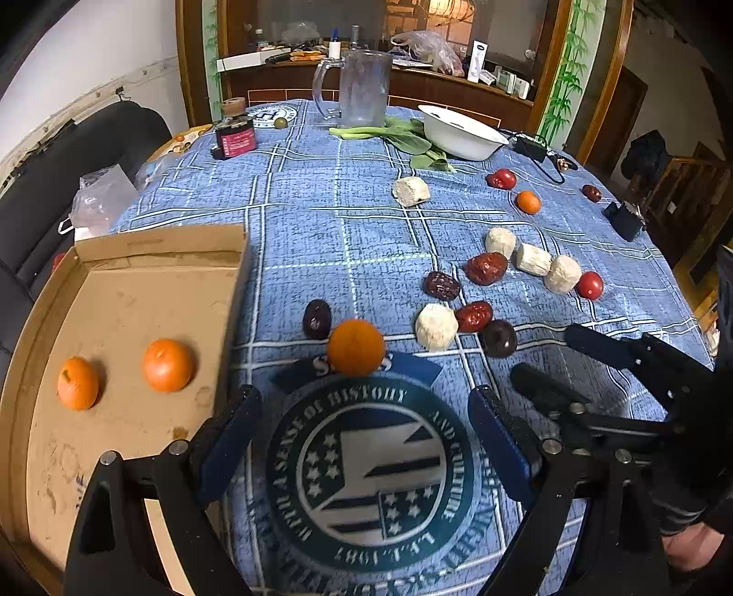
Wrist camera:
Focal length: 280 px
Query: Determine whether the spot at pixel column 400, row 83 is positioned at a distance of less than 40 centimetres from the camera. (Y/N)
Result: N
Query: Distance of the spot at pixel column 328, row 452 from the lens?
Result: 14 centimetres
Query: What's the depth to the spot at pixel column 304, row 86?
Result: 78 centimetres
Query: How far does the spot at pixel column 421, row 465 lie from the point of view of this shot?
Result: 14 centimetres
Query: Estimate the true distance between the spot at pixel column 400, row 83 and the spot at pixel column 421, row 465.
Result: 100 centimetres
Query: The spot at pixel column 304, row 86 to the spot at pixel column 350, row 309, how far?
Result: 102 centimetres
